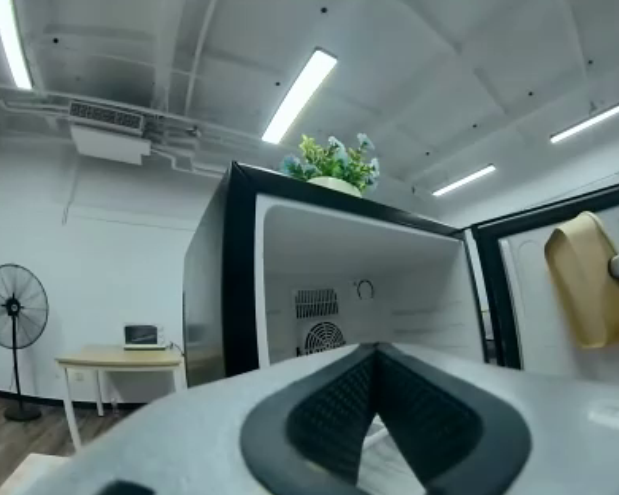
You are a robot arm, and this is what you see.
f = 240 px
I need the actual distance from the spot at pixel (507,118) to the spot at pixel (488,149), not the on-screen one. Report lengths in feet. Roughly is fine. Answer: about 2 ft
The spot at pixel (321,27) — depth (feet)? Roughly is fine. Answer: about 5 ft
How far is the spot at pixel (243,321) located from the spot at pixel (405,56) (feet)? Roughly is fine. Answer: about 9 ft
Work out how far the spot at pixel (488,149) is from the camera's viewpoint. Report lengths in feet. Roughly is fine. Answer: about 9 ft
Checking: how far is the spot at pixel (321,27) from the spot at pixel (457,165) (feet)? Roughly is fine. Answer: about 10 ft
Please tell me the depth of the spot at pixel (529,72) as seen from the camera. Report lengths in feet. Roughly is fine. Answer: about 5 ft
